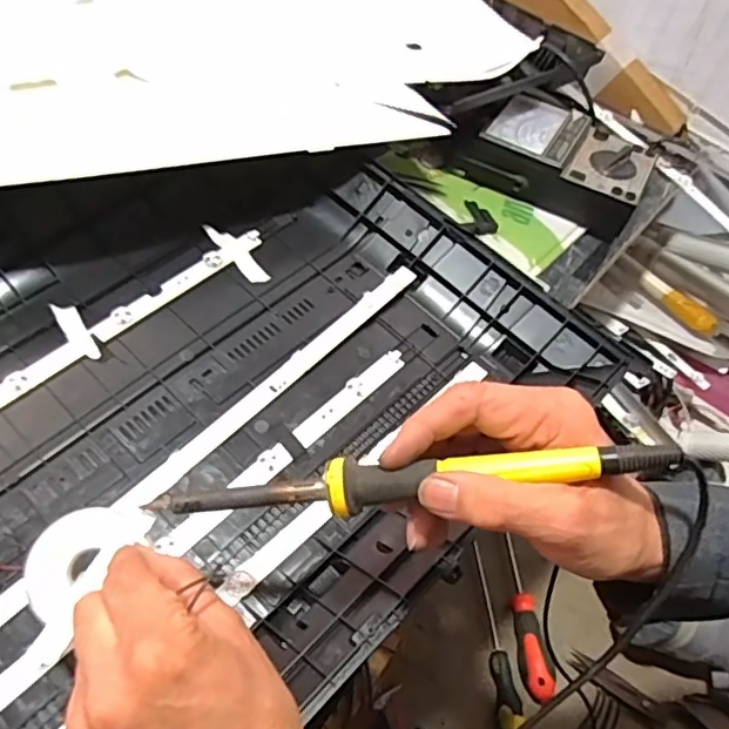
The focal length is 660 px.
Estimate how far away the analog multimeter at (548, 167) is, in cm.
66.9
